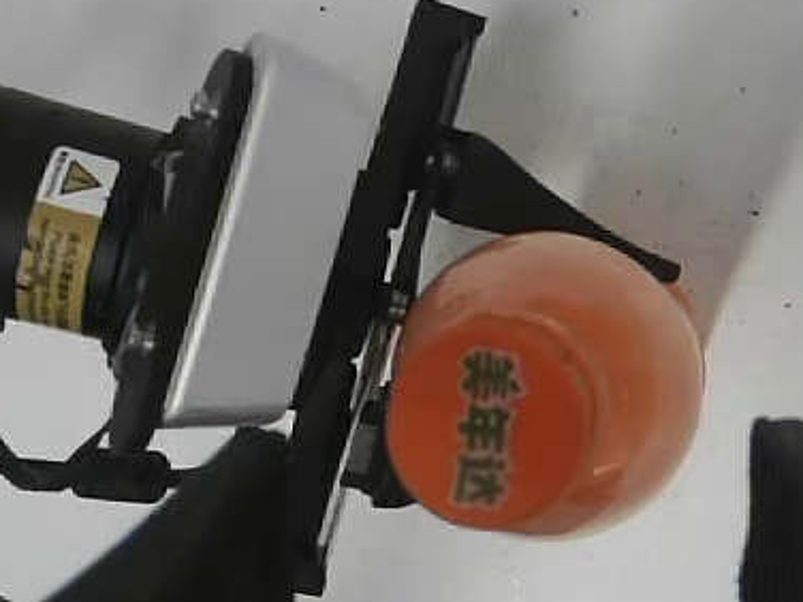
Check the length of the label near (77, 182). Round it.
It measures roughly 4 cm.
